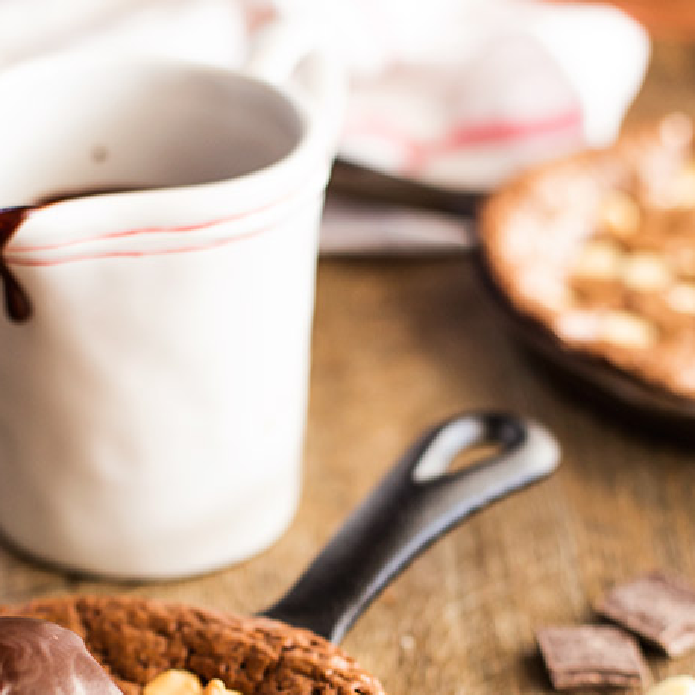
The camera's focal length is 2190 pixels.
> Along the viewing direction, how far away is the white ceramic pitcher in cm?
Approximately 43.0 cm
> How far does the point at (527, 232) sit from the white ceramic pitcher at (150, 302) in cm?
Approximately 15.3 cm
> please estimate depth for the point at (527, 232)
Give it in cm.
Approximately 54.8 cm
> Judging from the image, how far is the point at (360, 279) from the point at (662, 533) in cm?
Approximately 13.5 cm
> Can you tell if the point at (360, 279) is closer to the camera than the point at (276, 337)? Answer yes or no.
No
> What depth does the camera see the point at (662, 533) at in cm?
Approximately 49.9 cm
